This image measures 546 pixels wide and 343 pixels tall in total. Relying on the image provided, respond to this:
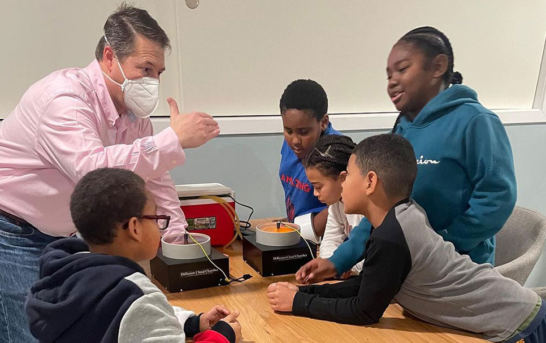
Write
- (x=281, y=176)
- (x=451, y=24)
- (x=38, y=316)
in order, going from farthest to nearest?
(x=451, y=24)
(x=281, y=176)
(x=38, y=316)

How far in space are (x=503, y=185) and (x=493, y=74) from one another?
177 centimetres

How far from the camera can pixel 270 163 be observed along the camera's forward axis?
2479 mm

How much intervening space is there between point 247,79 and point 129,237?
1.55 metres

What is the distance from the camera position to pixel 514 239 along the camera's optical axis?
6.25ft

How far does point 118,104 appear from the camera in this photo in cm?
150

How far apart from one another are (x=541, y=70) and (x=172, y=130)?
8.28 feet

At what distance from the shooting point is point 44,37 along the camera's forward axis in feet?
6.85

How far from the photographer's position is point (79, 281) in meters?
0.86

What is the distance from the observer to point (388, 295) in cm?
115

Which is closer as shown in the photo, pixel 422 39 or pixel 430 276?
pixel 430 276

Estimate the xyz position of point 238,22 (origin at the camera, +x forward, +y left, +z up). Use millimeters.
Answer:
(2311, 168, 728)

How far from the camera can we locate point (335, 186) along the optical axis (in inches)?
62.5

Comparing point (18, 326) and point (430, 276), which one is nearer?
point (430, 276)

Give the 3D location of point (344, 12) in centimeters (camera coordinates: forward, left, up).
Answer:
(248, -38, 84)

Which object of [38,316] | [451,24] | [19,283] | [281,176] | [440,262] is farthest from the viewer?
[451,24]

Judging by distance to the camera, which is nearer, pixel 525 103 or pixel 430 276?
pixel 430 276

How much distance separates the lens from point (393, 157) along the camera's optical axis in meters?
1.24

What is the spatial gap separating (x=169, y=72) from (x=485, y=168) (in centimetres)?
153

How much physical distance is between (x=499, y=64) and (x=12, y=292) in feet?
9.00

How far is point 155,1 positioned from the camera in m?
2.20

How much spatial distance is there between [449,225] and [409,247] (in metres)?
0.31

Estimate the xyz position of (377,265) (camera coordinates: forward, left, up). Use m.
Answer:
(1.15, -0.25, -0.23)
